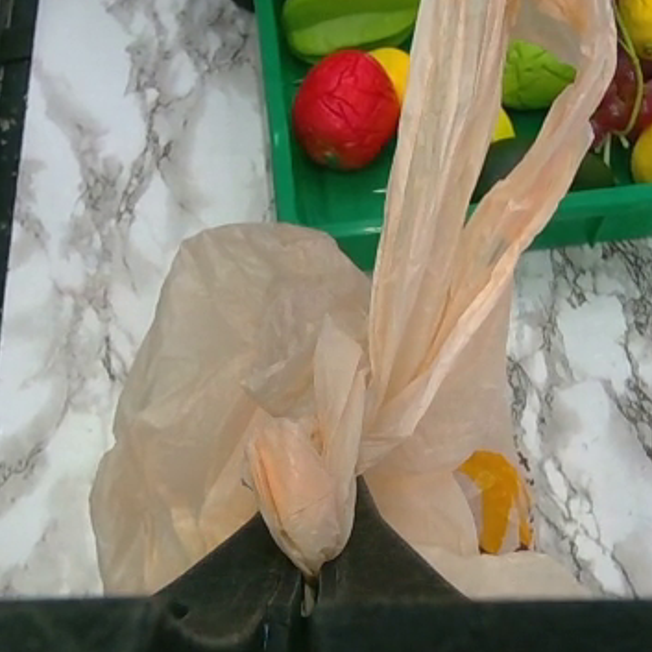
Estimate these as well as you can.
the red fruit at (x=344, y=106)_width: 6.6 cm
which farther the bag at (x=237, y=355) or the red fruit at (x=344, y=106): the red fruit
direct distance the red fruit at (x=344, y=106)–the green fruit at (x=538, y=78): 12.7 cm
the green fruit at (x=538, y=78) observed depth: 45.4 cm
